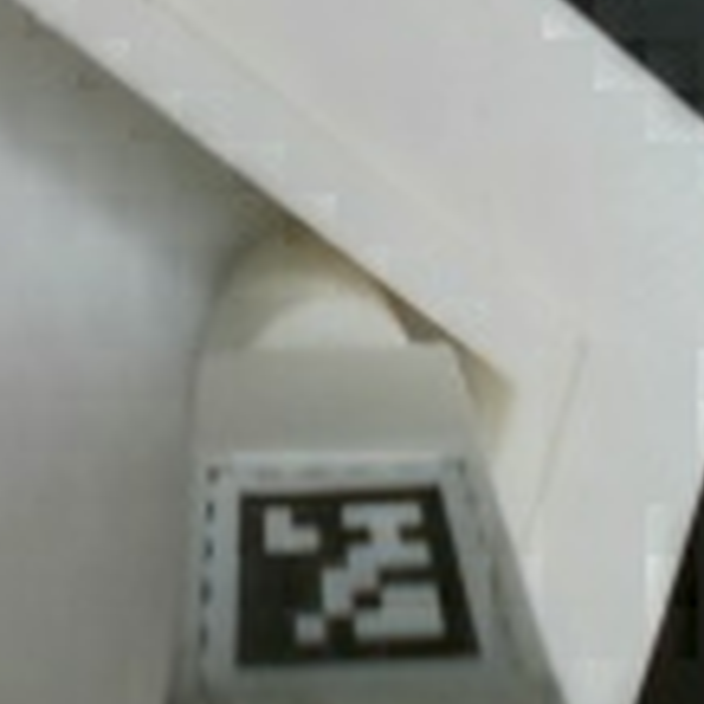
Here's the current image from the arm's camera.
- distance camera to pixel (x=235, y=242): 15.7 centimeters.
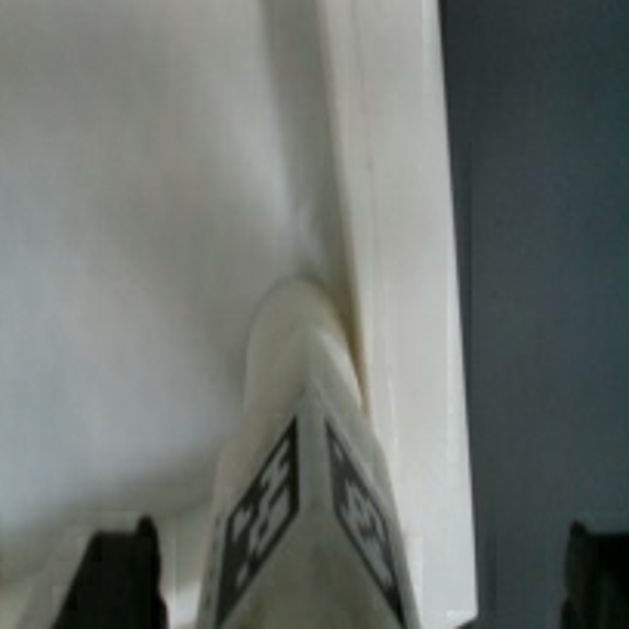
- distance camera to pixel (x=340, y=294): 16.1 centimeters.
